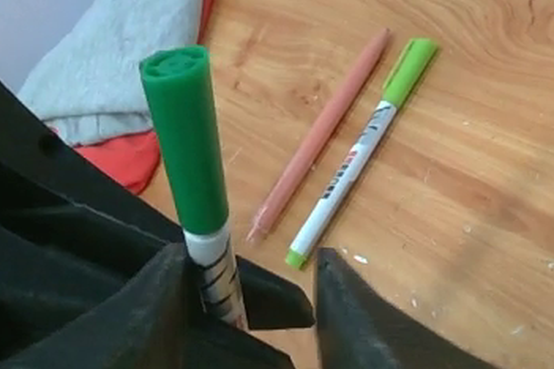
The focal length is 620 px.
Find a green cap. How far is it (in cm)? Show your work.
Location: (174, 76)
Edges: (160, 145), (218, 137)
Apparent span = sqrt((218 - 160)**2 + (145 - 137)**2) = 59 px
Actual span ~ 1.0 cm
Distance = focal length * actual span / apparent span = 620 * 1.0 / 59 = 10.5 cm
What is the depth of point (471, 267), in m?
0.261
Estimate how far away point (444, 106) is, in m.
0.311
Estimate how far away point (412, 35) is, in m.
0.349
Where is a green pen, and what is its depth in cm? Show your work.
Location: (415, 57)
Edges: (291, 265), (427, 40)
Apparent span = sqrt((427 - 291)**2 + (265 - 40)**2) = 263 px
Actual span ~ 13.9 cm
Distance = focal length * actual span / apparent span = 620 * 13.9 / 263 = 32.8 cm
